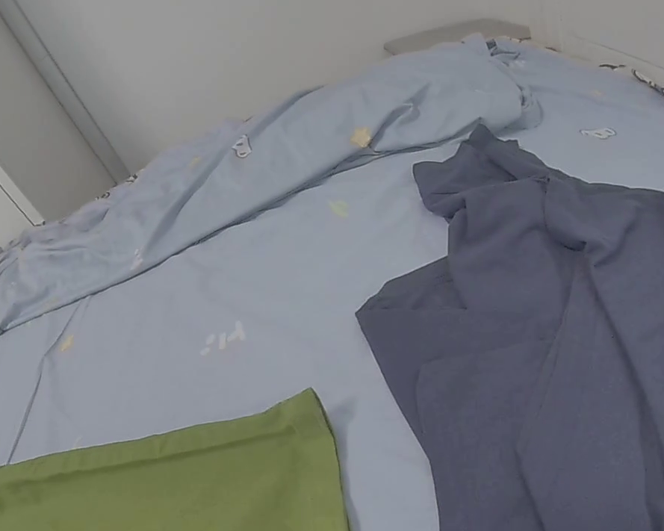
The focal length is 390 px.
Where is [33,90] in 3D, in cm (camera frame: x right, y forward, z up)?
(-107.6, 119.5, 72.7)

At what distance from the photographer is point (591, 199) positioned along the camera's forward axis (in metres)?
0.351

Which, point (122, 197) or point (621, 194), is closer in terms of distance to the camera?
point (621, 194)

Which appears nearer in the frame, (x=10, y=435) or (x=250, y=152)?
(x=10, y=435)

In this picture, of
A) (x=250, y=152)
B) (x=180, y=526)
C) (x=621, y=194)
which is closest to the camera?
(x=180, y=526)

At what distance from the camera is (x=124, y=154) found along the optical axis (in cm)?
152.4

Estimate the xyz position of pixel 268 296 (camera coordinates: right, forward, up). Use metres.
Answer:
(-0.068, 0.412, -0.032)

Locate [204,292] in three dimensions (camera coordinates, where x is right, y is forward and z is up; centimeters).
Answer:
(-15.5, 45.8, -2.9)

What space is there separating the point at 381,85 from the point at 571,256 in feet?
1.424

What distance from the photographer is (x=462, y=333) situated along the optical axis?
0.286 meters

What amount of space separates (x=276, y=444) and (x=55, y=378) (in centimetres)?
37.6

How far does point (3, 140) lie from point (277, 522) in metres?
1.414

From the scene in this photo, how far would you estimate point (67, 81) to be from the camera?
129.7 cm

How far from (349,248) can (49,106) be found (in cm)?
150.4

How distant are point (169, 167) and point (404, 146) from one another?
1.489 feet

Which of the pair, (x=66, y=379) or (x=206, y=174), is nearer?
(x=66, y=379)

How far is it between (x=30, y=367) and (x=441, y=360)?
59.0 centimetres

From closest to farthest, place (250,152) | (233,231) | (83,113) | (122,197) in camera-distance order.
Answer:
(233,231), (250,152), (122,197), (83,113)

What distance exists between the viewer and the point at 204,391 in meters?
0.330

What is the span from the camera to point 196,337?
39.7 cm

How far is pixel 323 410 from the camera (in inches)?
10.68

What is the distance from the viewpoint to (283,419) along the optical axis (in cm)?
27.0

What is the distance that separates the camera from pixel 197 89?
4.651ft
